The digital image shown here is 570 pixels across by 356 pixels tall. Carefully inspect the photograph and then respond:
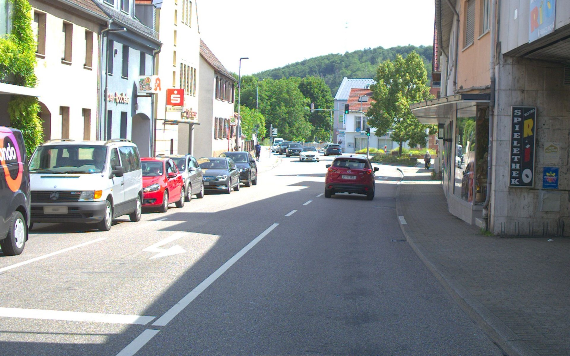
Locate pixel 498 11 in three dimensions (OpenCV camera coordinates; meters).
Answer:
(5.23, -3.93, 24.74)

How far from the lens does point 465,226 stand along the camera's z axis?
23.8 meters

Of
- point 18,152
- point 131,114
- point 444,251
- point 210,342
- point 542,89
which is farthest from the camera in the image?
point 131,114

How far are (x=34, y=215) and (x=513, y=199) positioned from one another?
32.3ft

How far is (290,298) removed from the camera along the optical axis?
11451 mm

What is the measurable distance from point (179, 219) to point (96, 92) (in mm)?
11099

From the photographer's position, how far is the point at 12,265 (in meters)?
13.9

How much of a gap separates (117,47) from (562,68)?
19564 mm

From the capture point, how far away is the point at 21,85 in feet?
79.8

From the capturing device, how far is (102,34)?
3542 centimetres

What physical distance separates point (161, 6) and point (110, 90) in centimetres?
985

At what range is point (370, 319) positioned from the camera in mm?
10160

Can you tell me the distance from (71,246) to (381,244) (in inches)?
246

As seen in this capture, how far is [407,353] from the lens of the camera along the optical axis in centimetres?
843

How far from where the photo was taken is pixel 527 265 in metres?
14.9

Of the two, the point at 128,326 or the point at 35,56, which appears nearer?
the point at 128,326

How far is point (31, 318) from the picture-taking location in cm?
920

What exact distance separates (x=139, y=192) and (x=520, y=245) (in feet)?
25.8

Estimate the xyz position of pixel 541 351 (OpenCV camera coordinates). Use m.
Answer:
(2.07, 1.42, 8.17)

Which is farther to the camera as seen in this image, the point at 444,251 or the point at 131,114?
the point at 131,114

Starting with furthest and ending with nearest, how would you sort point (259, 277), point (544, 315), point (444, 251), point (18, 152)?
point (444, 251), point (18, 152), point (259, 277), point (544, 315)

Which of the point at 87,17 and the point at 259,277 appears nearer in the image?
the point at 259,277

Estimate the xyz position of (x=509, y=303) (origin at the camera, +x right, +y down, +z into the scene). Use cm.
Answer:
(247, 140, 1108)
